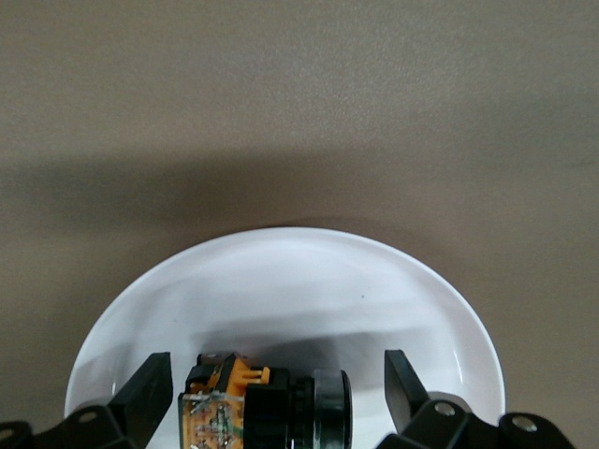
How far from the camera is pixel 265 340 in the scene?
16.1cm

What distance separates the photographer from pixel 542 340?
0.557ft

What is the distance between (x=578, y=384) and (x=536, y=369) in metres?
0.024

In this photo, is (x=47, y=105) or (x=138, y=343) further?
(x=138, y=343)

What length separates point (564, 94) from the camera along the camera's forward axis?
143 millimetres

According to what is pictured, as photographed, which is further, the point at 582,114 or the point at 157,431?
the point at 157,431

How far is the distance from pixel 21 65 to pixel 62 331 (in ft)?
0.354

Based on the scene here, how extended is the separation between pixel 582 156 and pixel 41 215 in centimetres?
22.3

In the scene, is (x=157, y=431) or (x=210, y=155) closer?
(x=210, y=155)

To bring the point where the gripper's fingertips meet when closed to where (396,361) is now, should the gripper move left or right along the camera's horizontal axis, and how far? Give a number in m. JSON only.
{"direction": "right", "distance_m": 0.046}

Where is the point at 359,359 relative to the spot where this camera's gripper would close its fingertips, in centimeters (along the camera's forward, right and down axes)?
(0.1, 3.7, 0.1)

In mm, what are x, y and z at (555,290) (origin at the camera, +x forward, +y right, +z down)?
(164, 116, 29)

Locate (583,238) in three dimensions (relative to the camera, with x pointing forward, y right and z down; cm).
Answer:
(15.8, 12.4, 0.6)

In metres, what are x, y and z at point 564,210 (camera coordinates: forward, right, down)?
(0.155, 0.114, -0.007)

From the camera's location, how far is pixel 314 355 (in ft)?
0.538

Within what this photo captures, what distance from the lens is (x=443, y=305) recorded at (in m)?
0.152

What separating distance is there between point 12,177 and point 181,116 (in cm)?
7.0

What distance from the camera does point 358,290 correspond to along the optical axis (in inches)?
6.10

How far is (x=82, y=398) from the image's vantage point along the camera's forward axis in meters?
0.148

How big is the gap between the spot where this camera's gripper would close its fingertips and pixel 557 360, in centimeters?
13.5

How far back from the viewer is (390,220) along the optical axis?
5.98 inches

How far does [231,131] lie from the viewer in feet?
0.459

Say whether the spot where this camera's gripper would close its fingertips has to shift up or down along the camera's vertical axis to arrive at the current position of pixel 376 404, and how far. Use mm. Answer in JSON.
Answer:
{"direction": "down", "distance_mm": 25}

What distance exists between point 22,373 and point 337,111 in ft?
0.583

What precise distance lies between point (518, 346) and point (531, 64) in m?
0.125
